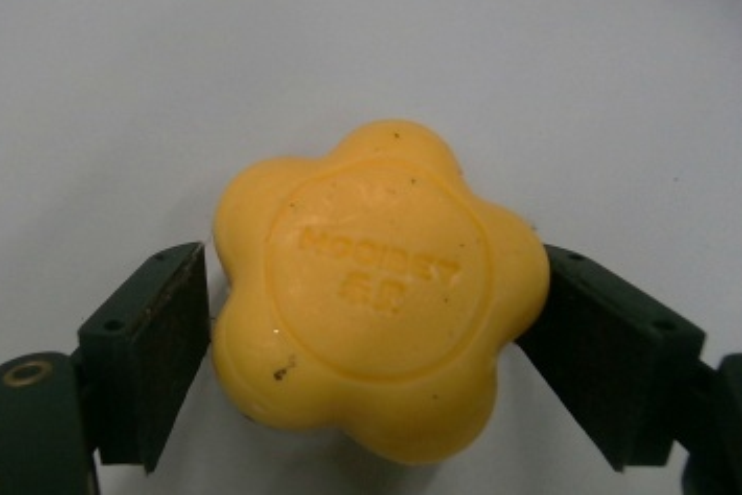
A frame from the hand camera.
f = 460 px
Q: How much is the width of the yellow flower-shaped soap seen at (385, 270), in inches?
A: 2.0in
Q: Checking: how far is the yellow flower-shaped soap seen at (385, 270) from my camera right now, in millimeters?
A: 76mm
